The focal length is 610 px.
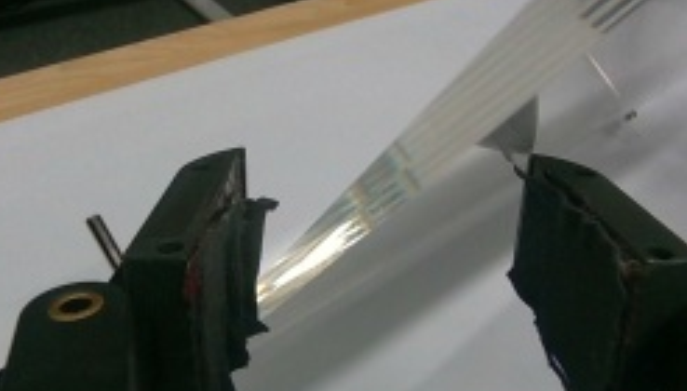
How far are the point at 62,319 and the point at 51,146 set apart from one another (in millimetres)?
272

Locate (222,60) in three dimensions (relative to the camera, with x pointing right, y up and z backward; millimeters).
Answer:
(-80, 89, -396)

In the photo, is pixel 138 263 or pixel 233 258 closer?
pixel 138 263

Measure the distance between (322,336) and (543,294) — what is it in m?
0.15

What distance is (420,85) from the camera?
39.7cm

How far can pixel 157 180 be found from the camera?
0.30 metres

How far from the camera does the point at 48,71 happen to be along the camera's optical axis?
39.3 centimetres

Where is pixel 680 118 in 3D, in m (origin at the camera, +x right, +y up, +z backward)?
(0.222, 0.051, -0.403)

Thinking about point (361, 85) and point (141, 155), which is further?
point (361, 85)

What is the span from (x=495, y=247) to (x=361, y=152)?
9.2 centimetres

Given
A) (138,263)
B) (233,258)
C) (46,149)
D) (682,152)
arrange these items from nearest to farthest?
(138,263)
(233,258)
(46,149)
(682,152)

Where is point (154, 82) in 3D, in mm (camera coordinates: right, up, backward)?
(-116, 69, -368)

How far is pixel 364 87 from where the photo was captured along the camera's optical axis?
0.39m

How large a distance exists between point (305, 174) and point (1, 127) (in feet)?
0.54

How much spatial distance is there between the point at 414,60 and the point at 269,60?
0.10 metres

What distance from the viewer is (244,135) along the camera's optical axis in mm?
337

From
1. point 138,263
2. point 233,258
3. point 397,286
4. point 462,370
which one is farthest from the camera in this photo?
point 397,286

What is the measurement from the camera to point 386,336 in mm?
244

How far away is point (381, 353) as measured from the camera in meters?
0.24

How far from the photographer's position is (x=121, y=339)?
6.5 centimetres

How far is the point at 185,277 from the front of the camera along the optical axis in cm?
7.3

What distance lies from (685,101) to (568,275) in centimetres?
39.7
